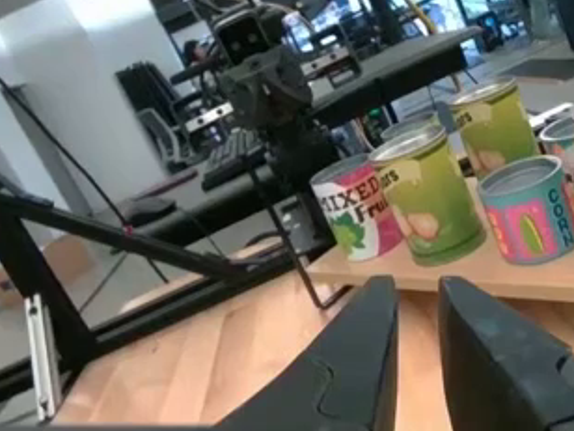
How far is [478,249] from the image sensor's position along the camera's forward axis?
483 millimetres

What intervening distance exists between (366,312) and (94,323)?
86.1 centimetres

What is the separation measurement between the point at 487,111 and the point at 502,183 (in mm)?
112

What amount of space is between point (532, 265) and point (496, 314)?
14.38 inches

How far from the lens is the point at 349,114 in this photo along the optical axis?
1.089 m

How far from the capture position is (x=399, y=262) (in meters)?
0.530

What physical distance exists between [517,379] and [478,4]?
5.318m

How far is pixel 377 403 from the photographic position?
0.064 m

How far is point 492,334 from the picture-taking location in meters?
0.079

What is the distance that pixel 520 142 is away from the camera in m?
0.541

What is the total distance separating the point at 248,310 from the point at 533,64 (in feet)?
15.814

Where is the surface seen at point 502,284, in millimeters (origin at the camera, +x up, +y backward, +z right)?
(-49, -417, 153)

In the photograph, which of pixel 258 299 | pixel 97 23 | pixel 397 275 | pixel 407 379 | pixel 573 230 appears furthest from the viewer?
pixel 97 23

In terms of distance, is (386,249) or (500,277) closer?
(500,277)

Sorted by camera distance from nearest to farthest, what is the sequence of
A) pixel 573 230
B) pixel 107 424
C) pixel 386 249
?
pixel 573 230
pixel 386 249
pixel 107 424

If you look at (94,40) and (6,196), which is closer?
(6,196)

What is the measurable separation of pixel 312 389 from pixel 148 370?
26.22 inches

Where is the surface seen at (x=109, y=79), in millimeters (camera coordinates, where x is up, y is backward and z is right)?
(1219, -5621, -1560)

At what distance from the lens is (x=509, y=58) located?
5.063m

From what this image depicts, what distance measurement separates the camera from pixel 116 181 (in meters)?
5.787

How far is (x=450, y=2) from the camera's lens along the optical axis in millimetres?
4883

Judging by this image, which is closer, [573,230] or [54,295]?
[573,230]

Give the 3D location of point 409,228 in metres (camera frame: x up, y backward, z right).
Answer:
(-0.011, -0.491, 0.101)
